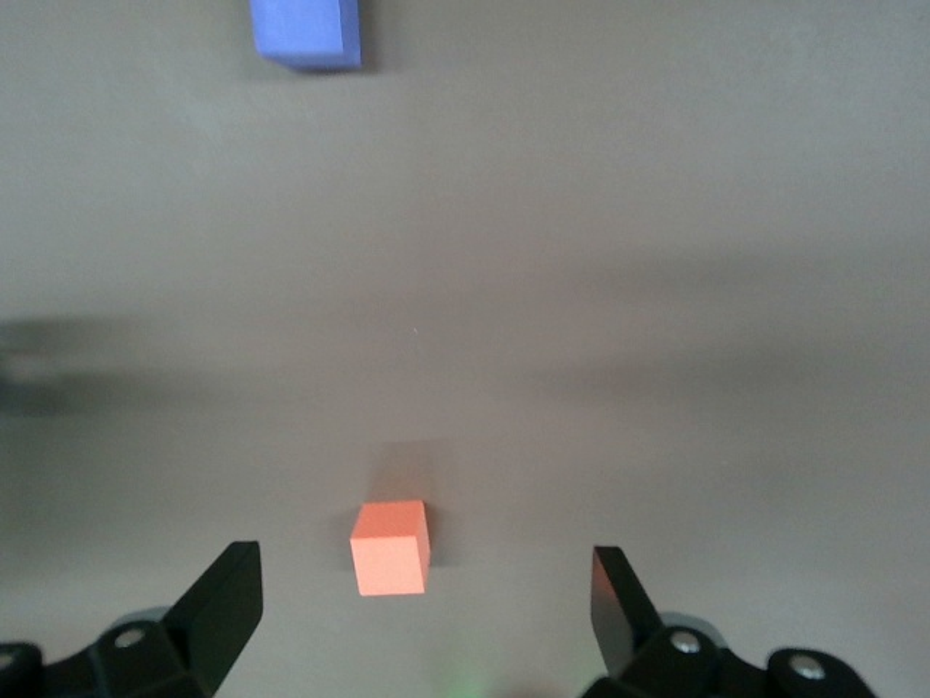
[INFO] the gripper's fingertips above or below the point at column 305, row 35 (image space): below
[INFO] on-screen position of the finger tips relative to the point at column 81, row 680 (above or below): above
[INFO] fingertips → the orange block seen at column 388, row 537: 0.36 metres
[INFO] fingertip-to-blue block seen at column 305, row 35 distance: 0.36 metres
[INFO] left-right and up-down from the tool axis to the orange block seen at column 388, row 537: left 0.06 metres, down 0.15 metres
